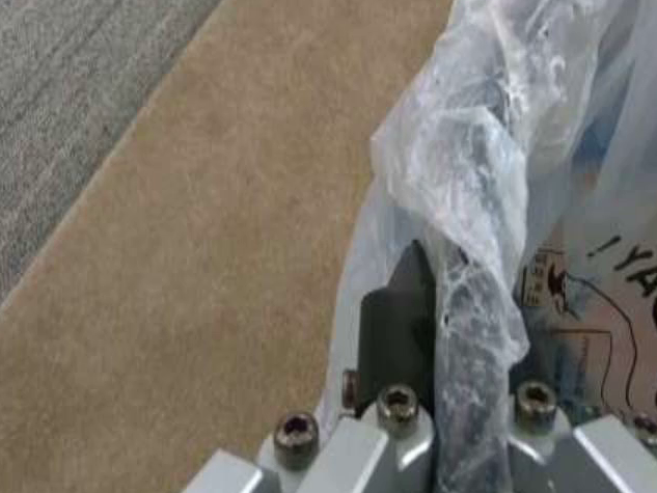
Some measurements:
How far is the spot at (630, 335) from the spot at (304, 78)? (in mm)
about 513 mm
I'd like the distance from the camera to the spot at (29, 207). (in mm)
about 536 mm
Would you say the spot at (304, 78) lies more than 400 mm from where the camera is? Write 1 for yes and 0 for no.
1
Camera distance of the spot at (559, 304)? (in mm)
about 256 mm
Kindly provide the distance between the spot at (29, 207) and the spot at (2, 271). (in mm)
about 57 mm
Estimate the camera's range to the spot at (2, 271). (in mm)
about 504 mm
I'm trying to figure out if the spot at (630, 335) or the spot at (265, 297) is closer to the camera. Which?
the spot at (630, 335)
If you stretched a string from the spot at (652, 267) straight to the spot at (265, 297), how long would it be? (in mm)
about 380 mm
